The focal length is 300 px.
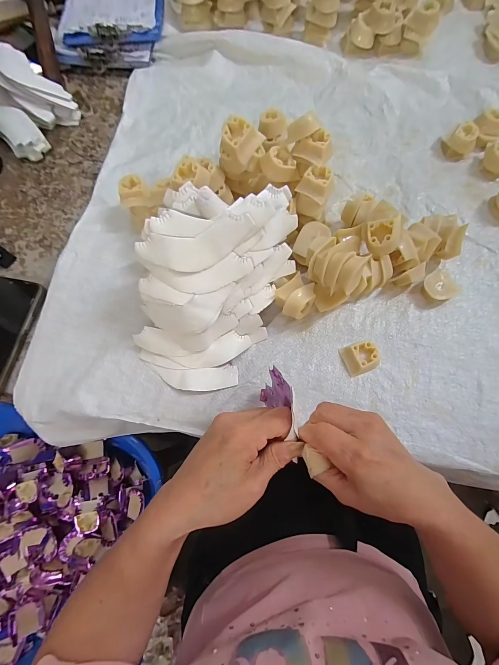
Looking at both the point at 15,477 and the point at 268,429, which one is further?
the point at 15,477

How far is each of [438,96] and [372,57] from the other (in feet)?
0.45

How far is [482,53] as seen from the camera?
549 millimetres

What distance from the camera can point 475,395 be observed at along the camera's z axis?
1.089 feet

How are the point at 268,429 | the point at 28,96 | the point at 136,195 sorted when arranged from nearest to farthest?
1. the point at 268,429
2. the point at 136,195
3. the point at 28,96

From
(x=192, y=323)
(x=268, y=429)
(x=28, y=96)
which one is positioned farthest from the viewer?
(x=28, y=96)

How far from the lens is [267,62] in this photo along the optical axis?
0.53m

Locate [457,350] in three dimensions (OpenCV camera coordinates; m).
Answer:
(0.265, 0.026, 0.354)

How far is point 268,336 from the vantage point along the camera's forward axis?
0.37 meters

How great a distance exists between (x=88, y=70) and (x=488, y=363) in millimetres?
737

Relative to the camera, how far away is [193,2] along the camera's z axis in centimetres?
54.2

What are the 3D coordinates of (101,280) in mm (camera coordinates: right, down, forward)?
(-182, -58, 404)

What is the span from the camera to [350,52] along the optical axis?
55.5 cm

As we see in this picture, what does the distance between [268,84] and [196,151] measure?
17.2 cm

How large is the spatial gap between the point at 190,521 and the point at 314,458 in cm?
10.0

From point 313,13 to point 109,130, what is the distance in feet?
1.20

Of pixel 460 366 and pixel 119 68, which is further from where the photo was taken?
pixel 119 68

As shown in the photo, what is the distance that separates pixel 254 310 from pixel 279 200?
0.12 meters

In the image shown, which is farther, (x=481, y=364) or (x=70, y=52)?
(x=70, y=52)

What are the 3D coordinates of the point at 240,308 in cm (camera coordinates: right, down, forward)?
(-0.7, -2.3, 35.2)

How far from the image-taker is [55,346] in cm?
37.3

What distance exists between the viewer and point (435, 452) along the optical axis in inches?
12.16

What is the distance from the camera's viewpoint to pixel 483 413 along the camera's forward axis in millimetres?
322
